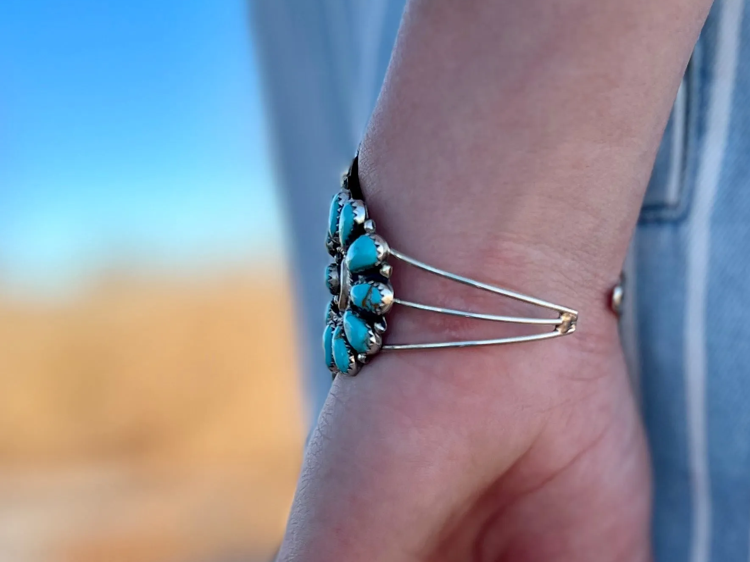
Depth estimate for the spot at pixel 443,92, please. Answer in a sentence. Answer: Looking through the camera, the spot at pixel 443,92 is about 0.300 meters away.
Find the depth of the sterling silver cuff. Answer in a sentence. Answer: The sterling silver cuff appears at a camera distance of 0.312 meters.
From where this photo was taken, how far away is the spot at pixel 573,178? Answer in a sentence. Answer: The spot at pixel 573,178 is at a depth of 0.304 meters.
